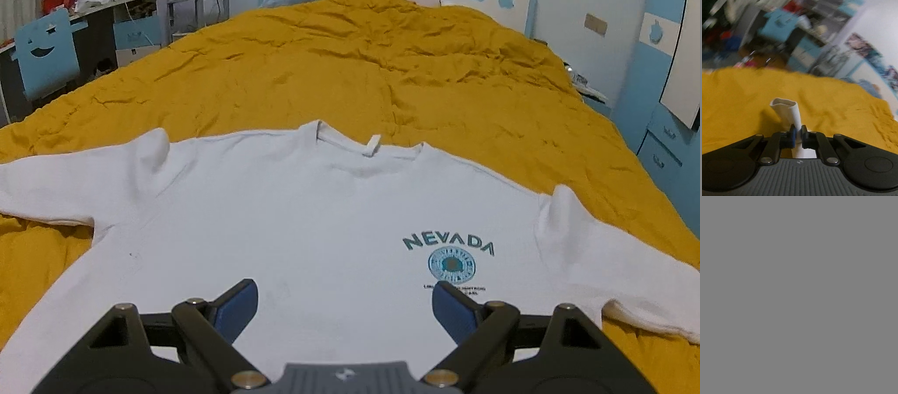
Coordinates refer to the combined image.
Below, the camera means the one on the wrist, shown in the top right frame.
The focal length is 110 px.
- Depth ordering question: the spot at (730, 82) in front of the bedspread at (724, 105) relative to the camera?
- no
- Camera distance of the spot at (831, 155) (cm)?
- around 6.3 centimetres
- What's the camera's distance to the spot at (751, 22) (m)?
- around 1.213 metres
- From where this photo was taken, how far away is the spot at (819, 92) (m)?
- around 0.475 metres
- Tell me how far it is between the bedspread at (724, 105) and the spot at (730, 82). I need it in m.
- around 0.059 metres
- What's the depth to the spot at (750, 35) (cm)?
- around 137.9 centimetres
